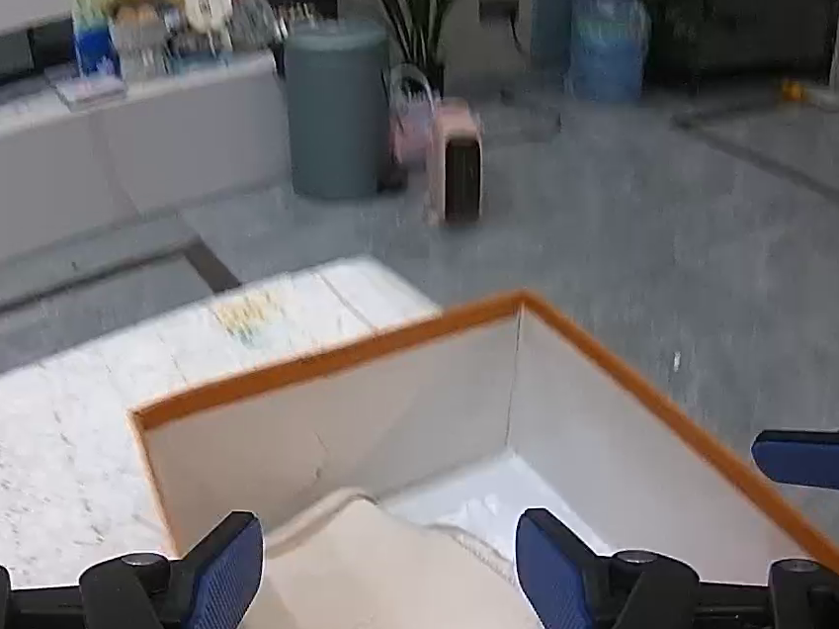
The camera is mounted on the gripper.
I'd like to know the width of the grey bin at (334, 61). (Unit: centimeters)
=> about 23cm
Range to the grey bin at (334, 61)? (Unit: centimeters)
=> about 153cm
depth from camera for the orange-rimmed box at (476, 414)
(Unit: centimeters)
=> about 41cm
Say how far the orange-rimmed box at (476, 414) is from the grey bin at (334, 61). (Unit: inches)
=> about 52in
